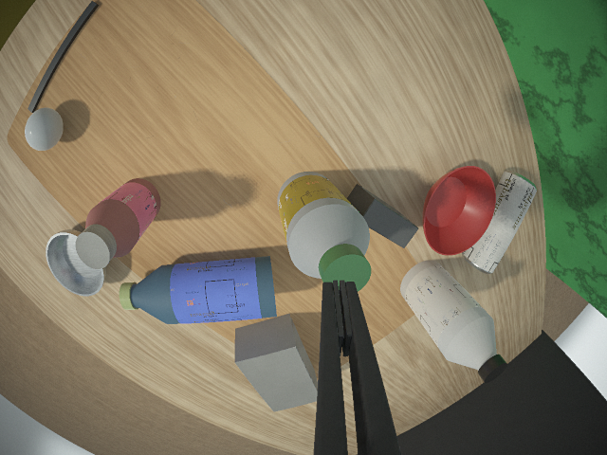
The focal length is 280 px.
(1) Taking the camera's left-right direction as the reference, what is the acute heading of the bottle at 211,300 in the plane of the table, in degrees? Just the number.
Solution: 1
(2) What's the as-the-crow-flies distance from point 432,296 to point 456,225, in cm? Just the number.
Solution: 10
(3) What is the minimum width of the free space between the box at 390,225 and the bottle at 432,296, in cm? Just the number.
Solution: 8
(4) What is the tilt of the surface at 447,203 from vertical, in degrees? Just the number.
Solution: 90
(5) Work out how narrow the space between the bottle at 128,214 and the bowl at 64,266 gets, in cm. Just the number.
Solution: 4
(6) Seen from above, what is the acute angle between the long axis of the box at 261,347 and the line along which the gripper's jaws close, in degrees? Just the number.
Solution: 75
